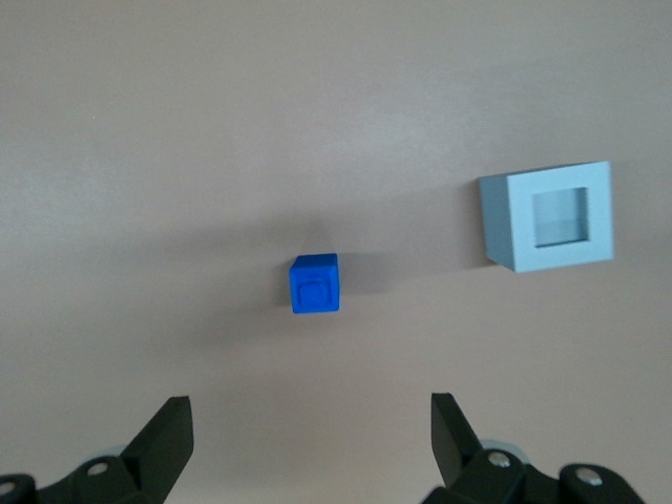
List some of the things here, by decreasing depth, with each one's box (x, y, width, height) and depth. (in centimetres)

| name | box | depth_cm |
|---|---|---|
| blue cube | [289, 253, 51, 61] | 38.0 |
| light blue box | [479, 162, 135, 110] | 37.6 |

